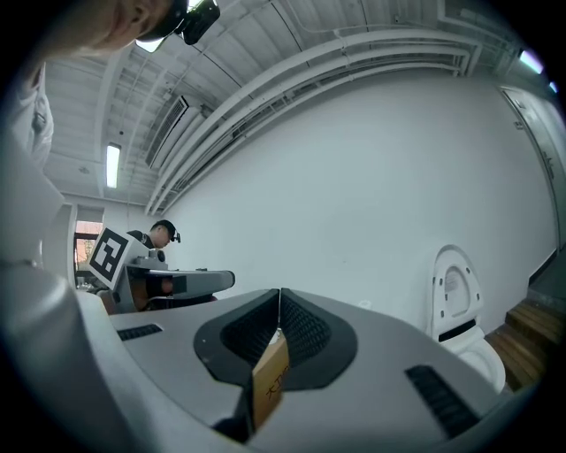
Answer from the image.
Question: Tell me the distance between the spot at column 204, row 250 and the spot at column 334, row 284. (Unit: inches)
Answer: 63.9

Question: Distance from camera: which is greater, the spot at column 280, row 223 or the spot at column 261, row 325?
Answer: spot at column 280, row 223

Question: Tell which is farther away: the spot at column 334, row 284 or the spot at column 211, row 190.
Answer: spot at column 211, row 190

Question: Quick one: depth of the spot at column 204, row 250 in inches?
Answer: 64.6

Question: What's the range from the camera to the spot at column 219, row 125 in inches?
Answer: 49.8

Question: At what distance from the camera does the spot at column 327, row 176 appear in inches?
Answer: 38.6

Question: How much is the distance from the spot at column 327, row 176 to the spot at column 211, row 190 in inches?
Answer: 59.1

